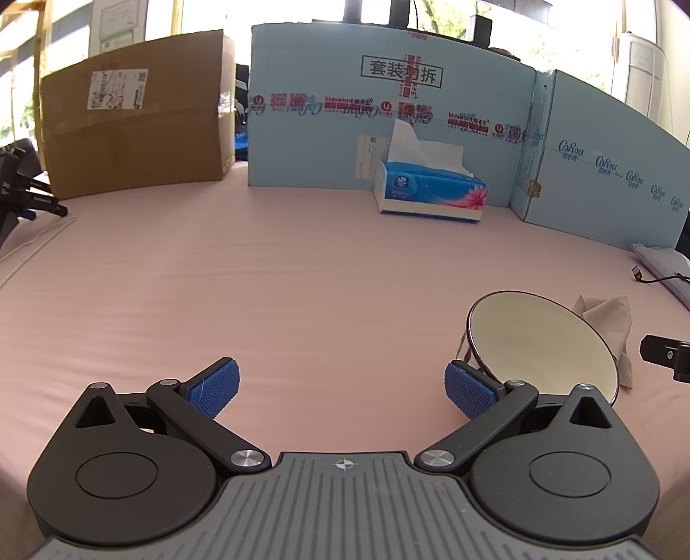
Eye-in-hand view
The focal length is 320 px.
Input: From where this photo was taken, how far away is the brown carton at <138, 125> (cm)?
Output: Around 42.4 cm
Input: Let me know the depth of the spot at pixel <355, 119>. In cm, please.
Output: Around 44.6 cm
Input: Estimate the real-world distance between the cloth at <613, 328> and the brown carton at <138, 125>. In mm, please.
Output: Around 709 mm
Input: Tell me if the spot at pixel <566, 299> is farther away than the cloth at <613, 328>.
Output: Yep
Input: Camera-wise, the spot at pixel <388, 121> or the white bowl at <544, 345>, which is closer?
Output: The white bowl at <544, 345>
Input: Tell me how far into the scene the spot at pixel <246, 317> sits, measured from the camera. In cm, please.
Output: Around 24.1 cm
